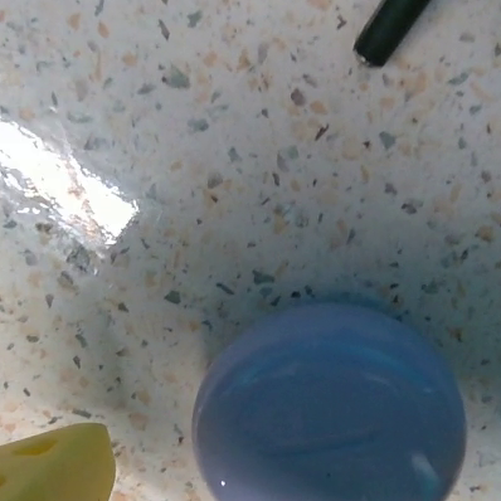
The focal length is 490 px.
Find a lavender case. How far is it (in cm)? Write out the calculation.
Pixel: (327, 442)
Edges: (193, 428), (465, 428)
Span in the image = 465 - 193 = 272 px
Physical span ≈ 4.7 cm
Depth = focal length × physical span / span in the image = 490 × 4.7 / 272 = 8.5 cm
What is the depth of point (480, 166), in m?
0.083
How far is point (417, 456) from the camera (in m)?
0.083
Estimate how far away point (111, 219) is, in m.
0.089
